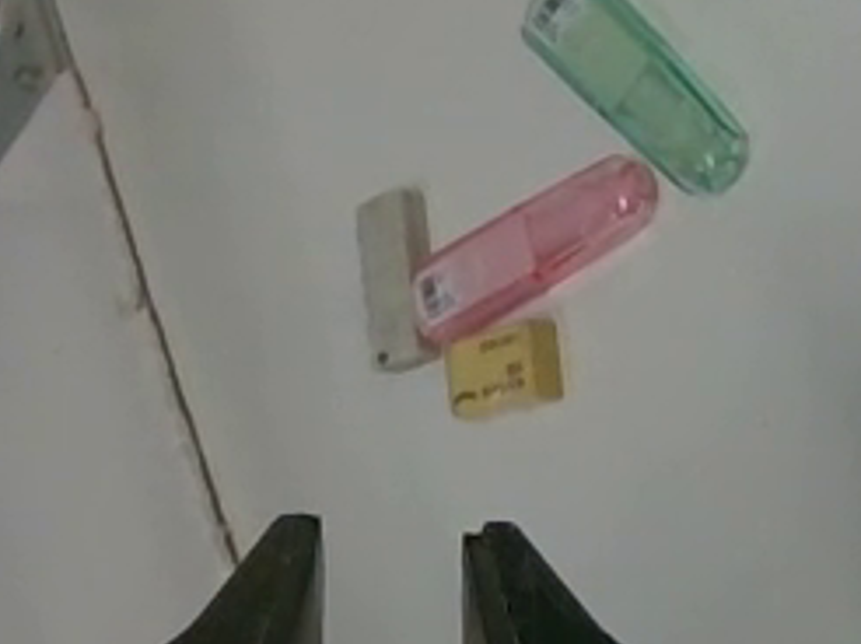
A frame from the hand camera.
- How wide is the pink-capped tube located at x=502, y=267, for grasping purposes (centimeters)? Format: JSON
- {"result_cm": 2.5}
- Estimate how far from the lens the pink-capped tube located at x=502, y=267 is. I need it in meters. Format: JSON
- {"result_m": 0.392}
